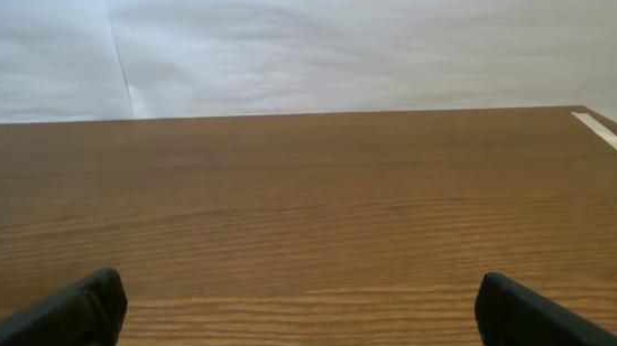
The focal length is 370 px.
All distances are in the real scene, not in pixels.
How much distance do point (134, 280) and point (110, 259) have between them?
0.04 m

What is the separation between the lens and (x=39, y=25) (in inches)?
20.61

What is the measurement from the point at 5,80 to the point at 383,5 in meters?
0.59

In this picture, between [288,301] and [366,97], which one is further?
[366,97]

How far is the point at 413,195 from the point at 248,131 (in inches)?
10.67

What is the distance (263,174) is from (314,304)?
0.679ft

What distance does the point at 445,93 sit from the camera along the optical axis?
62.4 centimetres

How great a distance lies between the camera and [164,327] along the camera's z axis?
0.28 m

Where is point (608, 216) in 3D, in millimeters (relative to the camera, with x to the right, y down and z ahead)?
(322, 47, 396)

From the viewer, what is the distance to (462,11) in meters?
0.56

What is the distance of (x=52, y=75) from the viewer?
0.56 m

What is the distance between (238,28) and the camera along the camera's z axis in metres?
0.55

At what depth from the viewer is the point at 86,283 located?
0.08 meters

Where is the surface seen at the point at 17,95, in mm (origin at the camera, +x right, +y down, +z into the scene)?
(-468, -124, 574)

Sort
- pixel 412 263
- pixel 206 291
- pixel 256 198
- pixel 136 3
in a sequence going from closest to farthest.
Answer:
pixel 206 291 → pixel 412 263 → pixel 256 198 → pixel 136 3

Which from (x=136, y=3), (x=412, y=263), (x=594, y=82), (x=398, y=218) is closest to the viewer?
(x=412, y=263)

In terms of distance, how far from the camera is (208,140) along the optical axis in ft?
1.77

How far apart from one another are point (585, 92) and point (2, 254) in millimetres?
856

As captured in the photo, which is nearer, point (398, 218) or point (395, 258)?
point (395, 258)

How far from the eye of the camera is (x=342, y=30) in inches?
22.00

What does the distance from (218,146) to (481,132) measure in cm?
39.8

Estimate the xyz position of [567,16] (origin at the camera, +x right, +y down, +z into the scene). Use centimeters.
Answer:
(39.5, -24.0, 56.8)

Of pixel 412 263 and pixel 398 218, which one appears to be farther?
pixel 398 218
